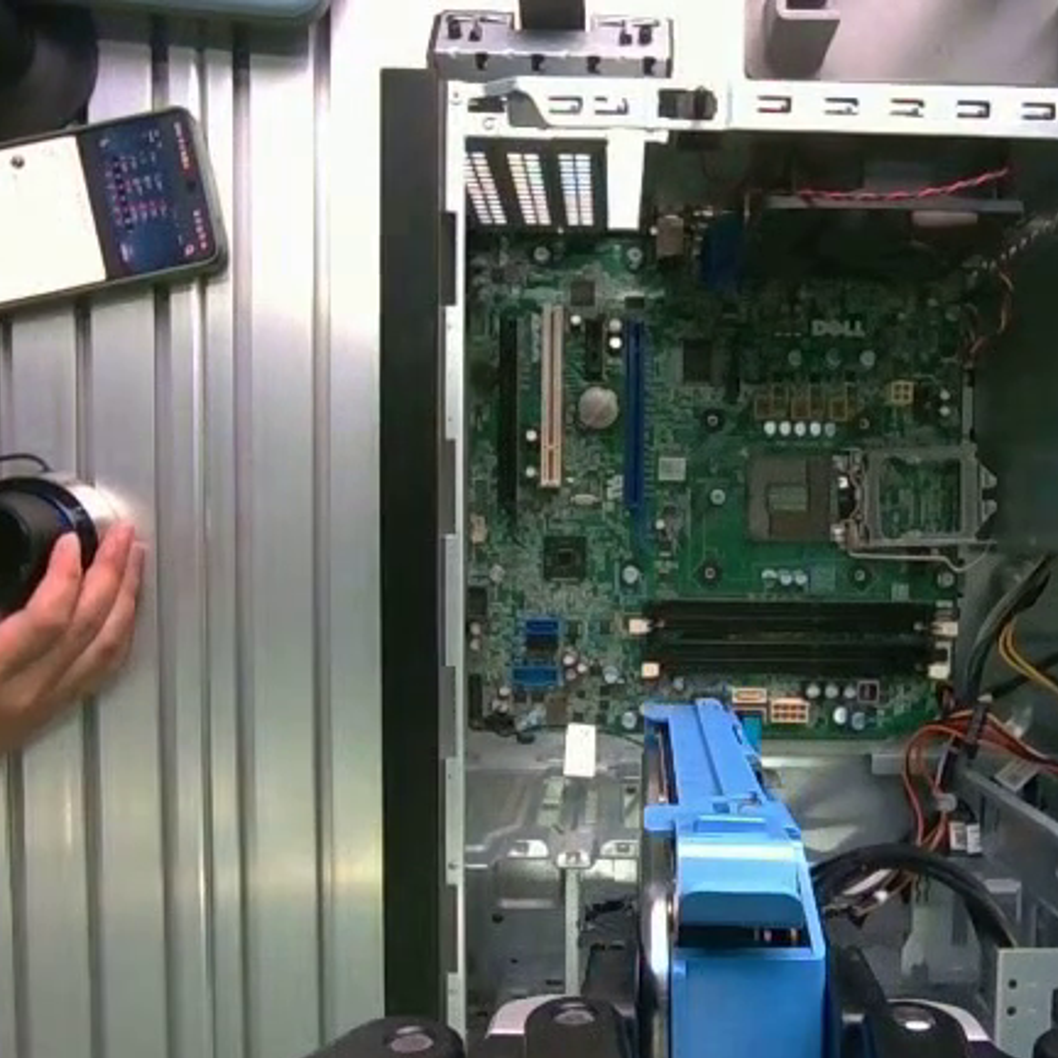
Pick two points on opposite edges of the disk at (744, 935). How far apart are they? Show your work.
Actual size ≈ 2.7 cm
Edges: (637, 935), (826, 935)
Apparent size = 826 - 637 = 189 px
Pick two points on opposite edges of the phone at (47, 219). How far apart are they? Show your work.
Actual size ≈ 7.6 cm
Edges: (30, 139), (63, 295)
Apparent size = √((63 - 30)² + (295 - 139)²) = 159 px
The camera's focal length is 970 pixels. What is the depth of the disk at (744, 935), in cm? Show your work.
Distance from the camera = focal length · actual size / apparent size = 970 · 2.7 / 189 = 13.9 cm
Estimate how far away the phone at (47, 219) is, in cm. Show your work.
Distance from the camera = focal length · actual size / apparent size = 970 · 7.6 / 159 = 46.4 cm
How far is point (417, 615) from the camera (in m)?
0.321
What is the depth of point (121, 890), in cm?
49.8
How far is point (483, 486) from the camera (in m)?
0.471
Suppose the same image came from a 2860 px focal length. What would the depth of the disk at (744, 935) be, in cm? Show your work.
Distance from the camera = focal length · actual size / apparent size = 2860 · 2.7 / 189 = 40.9 cm
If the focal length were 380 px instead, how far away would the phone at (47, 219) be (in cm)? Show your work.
Distance from the camera = focal length · actual size / apparent size = 380 · 7.6 / 159 = 18.2 cm
